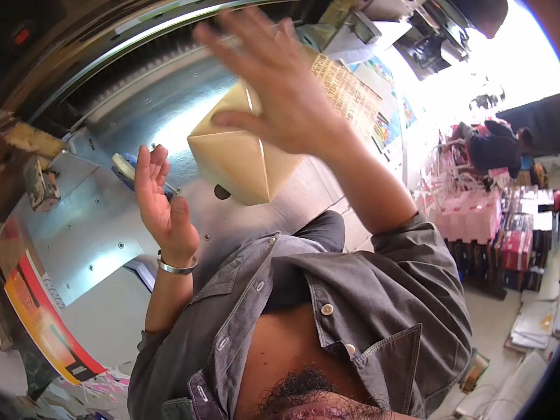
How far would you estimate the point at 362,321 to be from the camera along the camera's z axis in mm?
171

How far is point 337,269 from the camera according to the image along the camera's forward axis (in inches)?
9.33

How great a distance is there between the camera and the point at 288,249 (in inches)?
13.85

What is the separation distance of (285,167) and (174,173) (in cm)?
29.0

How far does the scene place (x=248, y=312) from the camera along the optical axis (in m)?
0.200

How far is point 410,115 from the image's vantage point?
67.2cm

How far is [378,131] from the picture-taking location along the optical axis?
2.035 feet

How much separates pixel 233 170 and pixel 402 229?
0.875ft

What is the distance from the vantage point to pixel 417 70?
128.2cm

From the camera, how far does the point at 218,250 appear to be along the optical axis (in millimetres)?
565

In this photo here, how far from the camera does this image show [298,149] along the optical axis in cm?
22.1

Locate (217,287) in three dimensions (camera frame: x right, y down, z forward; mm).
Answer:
(-79, 101, 260)

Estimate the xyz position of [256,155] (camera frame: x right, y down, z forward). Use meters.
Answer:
(-0.034, -0.081, 0.316)

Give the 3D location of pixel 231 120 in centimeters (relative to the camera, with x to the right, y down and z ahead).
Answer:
(-4.2, -8.3, 18.4)
